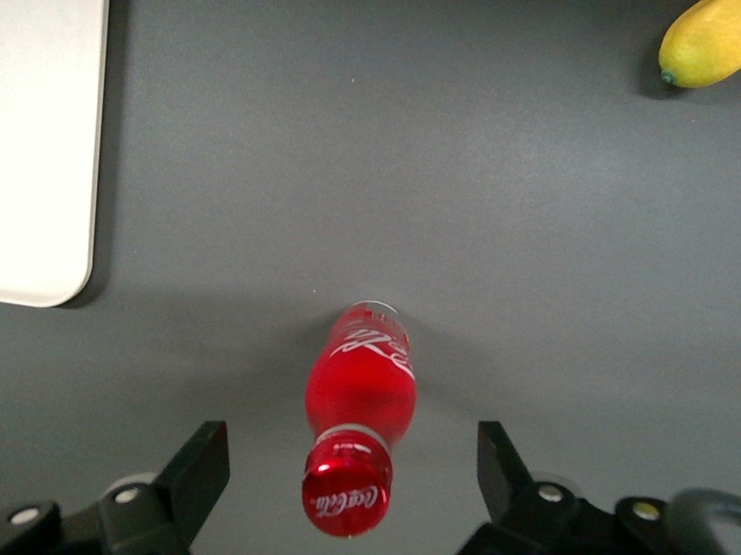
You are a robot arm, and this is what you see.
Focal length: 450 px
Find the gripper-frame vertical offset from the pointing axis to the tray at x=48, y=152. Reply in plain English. The TCP, moving up or down in the tool frame to center on the tray at x=48, y=152, needs to go 11.8 cm up.
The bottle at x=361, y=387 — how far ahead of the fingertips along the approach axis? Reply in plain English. To be level with the bottle at x=361, y=387, the gripper must still advance 2.3 cm.
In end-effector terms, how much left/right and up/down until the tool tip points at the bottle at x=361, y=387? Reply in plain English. Lining the jaws up with the bottle at x=361, y=387 requires a translation of 0.4 cm to the right and 0.7 cm up.
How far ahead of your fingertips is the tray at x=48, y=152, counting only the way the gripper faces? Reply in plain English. The along-axis distance from the fingertips to the tray at x=48, y=152 works out to 15.2 cm.
